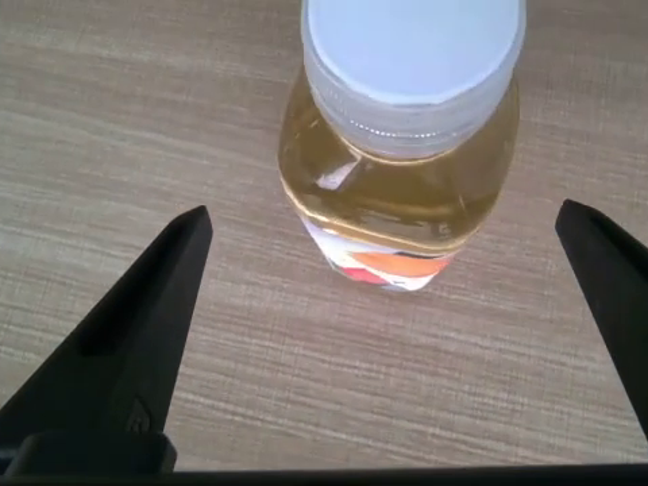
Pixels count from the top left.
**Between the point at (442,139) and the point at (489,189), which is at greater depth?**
the point at (489,189)

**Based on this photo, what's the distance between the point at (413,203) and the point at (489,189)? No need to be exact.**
2 centimeters

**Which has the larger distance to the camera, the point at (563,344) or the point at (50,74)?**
the point at (50,74)

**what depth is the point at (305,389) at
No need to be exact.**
23 centimeters

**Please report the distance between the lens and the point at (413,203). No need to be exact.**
9 centimeters

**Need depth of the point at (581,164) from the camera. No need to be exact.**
24 centimeters

